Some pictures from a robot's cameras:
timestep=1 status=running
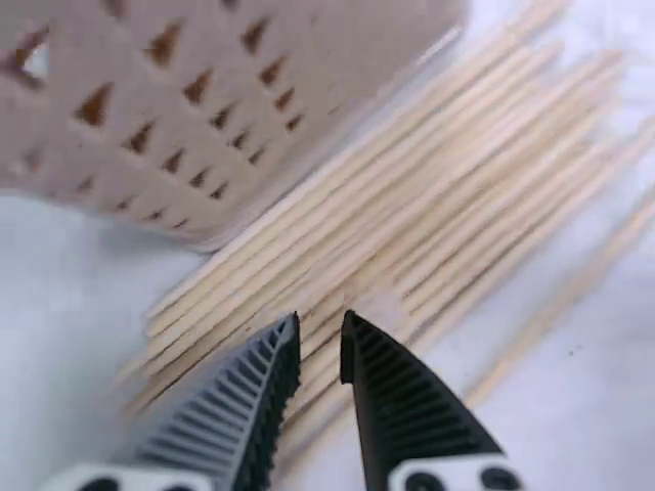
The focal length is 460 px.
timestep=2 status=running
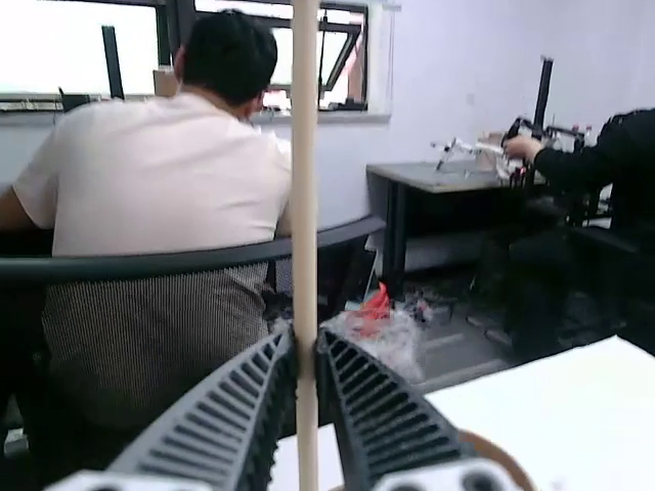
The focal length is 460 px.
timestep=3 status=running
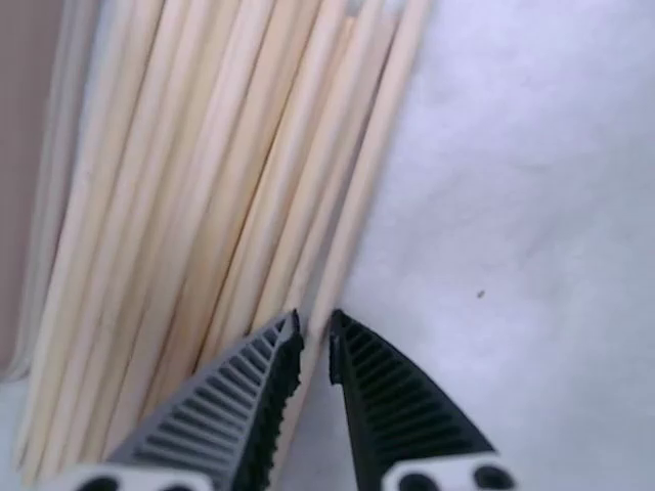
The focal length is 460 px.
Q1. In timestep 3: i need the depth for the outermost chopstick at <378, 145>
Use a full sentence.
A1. The camera depth at the outermost chopstick at <378, 145> is 4.7 inches.

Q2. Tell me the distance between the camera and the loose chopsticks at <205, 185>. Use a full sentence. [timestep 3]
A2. The camera sees the loose chopsticks at <205, 185> at a depth of 4.9 inches.

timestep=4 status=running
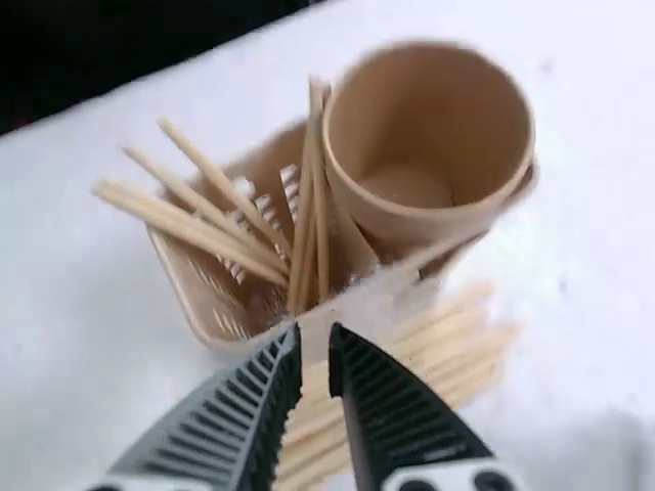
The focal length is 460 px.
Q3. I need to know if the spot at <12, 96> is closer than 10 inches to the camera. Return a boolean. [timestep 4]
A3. false

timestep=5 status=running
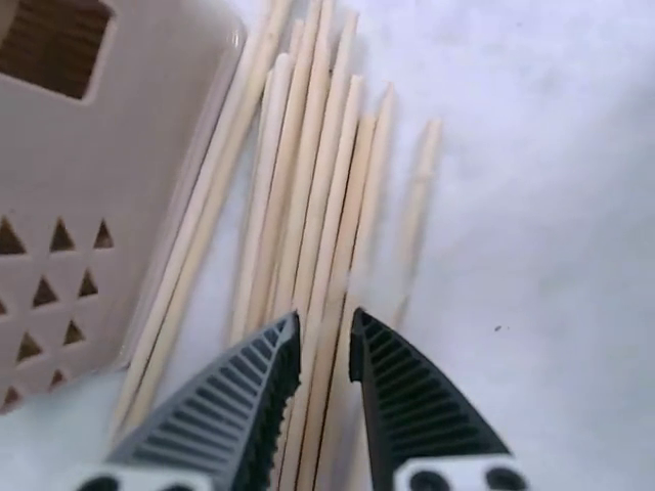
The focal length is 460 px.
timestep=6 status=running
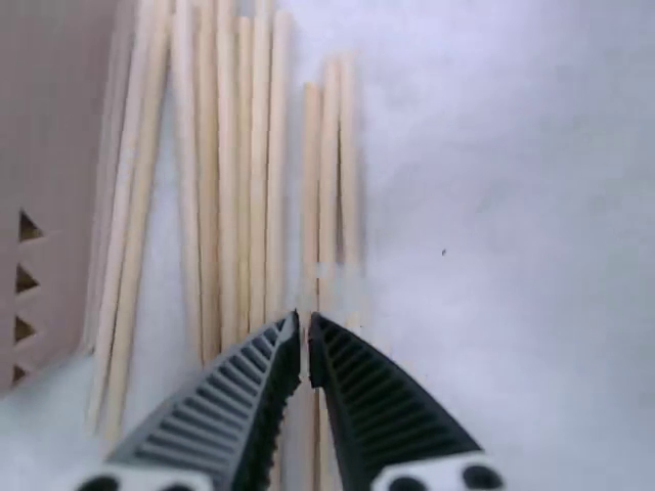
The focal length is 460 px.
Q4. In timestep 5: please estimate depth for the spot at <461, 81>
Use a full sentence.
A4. The camera's distance to the spot at <461, 81> comes out to 5.9 inches.

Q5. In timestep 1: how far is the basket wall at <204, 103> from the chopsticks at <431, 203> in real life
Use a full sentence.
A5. The direct distance between the chopsticks at <431, 203> and the basket wall at <204, 103> works out to 3.9 inches.

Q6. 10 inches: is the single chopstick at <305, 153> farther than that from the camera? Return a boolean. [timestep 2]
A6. false

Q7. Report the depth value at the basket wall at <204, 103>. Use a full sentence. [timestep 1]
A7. The basket wall at <204, 103> appears at a camera distance of 4.0 inches.

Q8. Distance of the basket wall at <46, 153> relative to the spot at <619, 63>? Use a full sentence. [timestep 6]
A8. The distance of the spot at <619, 63> from the basket wall at <46, 153> is about 6.4 inches.

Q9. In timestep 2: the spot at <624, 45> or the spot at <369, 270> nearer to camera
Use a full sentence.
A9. From the camera's viewpoint, the closer of the spot at <624, 45> and the spot at <369, 270> is the spot at <369, 270>.

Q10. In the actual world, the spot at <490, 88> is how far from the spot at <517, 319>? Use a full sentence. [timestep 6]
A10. The straight-line distance between the spot at <490, 88> and the spot at <517, 319> is 2.8 inches.

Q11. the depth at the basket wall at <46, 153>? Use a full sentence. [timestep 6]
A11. From where the picture was taken, the basket wall at <46, 153> is about 5.1 inches away.

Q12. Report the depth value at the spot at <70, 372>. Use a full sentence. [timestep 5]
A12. The spot at <70, 372> has a depth from the camera of 5.9 inches.

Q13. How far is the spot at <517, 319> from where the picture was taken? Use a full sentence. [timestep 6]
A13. From the lens, the spot at <517, 319> is about 5.8 inches away.

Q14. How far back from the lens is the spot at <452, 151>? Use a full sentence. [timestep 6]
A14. From the lens, the spot at <452, 151> is about 5.7 inches away.

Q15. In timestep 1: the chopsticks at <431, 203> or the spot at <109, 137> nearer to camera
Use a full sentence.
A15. Of the chopsticks at <431, 203> and the spot at <109, 137>, the one in front from the camera's view is the spot at <109, 137>.

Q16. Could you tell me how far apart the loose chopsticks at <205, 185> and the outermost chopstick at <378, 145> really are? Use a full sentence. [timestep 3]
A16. The distance from the loose chopsticks at <205, 185> to the outermost chopstick at <378, 145> is 1.9 inches.

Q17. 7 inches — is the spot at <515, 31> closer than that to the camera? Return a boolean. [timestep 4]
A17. false

